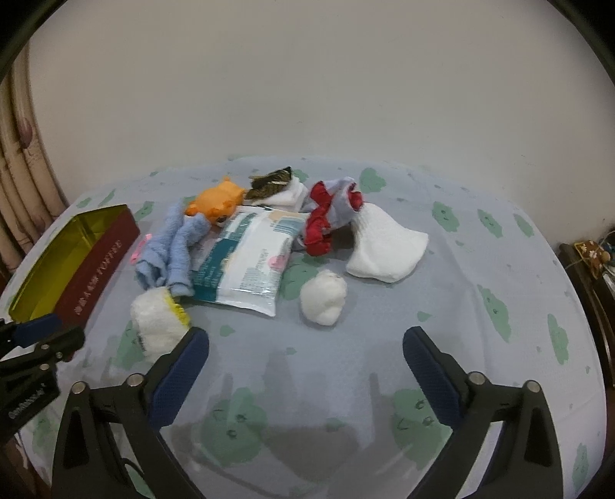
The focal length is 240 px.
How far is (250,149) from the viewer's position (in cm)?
41.7

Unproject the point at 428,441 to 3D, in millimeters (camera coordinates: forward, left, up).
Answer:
(115, -84, -127)

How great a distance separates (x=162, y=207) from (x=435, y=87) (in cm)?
50.6

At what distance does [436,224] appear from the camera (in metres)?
0.288

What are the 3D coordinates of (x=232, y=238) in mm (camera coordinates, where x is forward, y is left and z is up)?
(232, 76, 22)

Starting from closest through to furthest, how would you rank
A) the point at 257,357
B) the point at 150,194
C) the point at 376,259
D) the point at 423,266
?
the point at 257,357, the point at 376,259, the point at 423,266, the point at 150,194

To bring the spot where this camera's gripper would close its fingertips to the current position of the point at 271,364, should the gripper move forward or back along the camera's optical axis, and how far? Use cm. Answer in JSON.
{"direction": "forward", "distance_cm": 3.7}

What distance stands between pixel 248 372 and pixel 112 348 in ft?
0.484

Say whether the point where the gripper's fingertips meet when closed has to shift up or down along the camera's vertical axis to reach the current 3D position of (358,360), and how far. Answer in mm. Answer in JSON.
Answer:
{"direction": "down", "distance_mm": 39}

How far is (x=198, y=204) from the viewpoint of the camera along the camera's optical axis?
0.818ft

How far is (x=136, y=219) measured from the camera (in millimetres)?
327

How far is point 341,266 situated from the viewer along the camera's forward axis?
0.239 m

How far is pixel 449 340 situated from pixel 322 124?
1.241 ft

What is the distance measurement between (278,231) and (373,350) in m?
0.144

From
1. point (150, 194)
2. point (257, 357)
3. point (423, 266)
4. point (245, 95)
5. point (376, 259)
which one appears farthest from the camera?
point (150, 194)

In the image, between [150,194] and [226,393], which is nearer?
[226,393]

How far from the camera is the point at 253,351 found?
17.2 centimetres

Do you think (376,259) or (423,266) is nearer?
(376,259)

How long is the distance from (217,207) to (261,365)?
17.2 cm

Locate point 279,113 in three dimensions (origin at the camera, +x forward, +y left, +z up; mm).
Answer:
(364, 50, 260)

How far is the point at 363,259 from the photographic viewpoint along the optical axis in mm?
214

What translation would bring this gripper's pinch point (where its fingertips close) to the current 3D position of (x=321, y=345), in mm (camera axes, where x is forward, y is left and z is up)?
(48, -9, -29)

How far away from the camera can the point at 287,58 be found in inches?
11.37

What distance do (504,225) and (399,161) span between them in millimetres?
224

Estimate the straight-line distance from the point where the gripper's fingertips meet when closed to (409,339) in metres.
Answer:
0.055

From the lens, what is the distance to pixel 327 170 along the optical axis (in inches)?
15.27

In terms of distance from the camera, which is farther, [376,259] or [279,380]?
[376,259]
